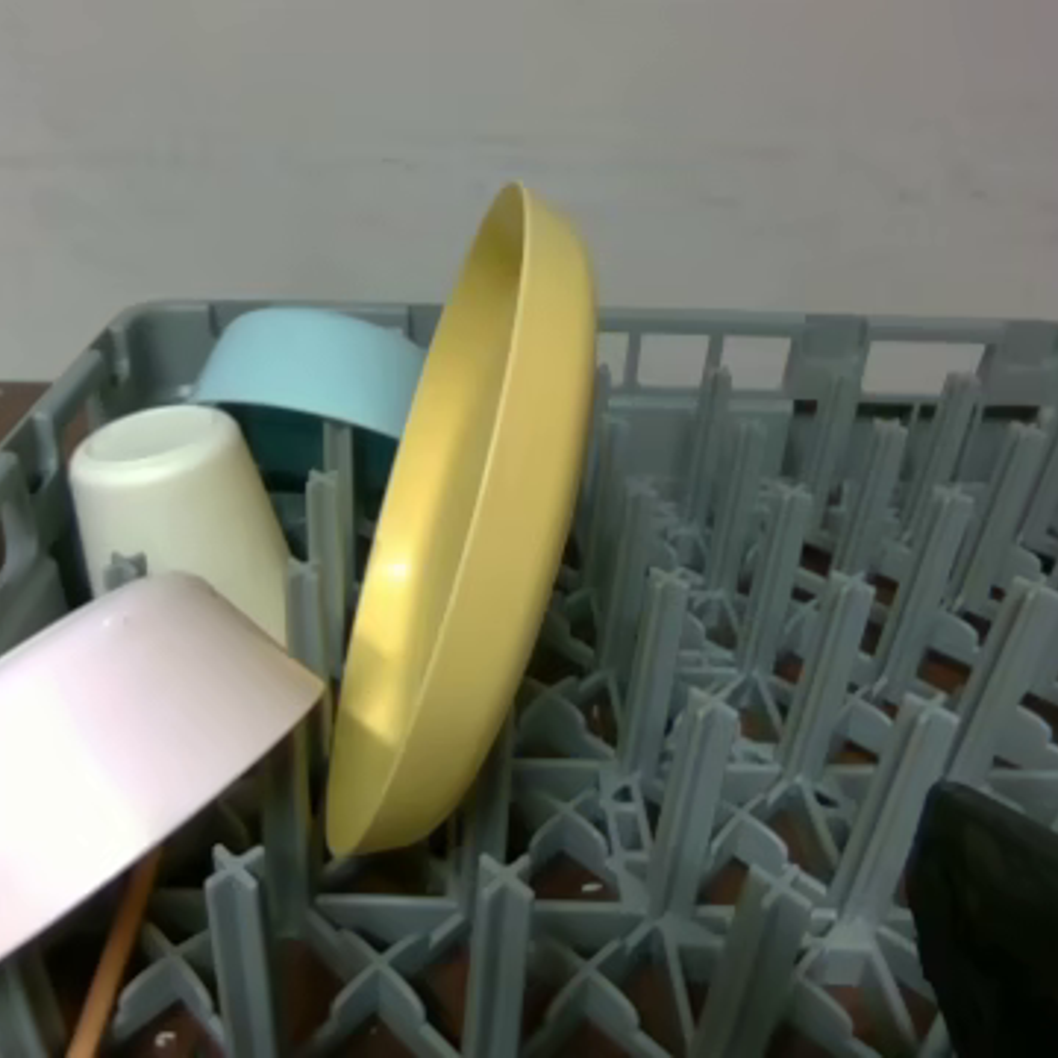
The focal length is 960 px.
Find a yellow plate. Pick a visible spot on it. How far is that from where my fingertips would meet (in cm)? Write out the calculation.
Where the fingertips would meet: at (418, 875), depth ~ 9.5 cm
Yellow plate: at (492, 504), depth ~ 18.0 cm
Forward = object depth - fingertip depth = 18.0 - 9.5 = 8.5 cm
Right of the fingertips ~ 1.4 cm
Down from the fingertips ~ -3.9 cm
Straight-line distance = sqrt(forward**2 + right**2 + down**2) = sqrt(8.5**2 + 1.4**2 + (-3.9)**2) = 9.5 cm
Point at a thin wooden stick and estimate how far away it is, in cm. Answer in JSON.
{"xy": [98, 1003], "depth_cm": 23.5}
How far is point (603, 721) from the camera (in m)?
0.336
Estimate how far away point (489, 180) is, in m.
0.556
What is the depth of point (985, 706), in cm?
30.0
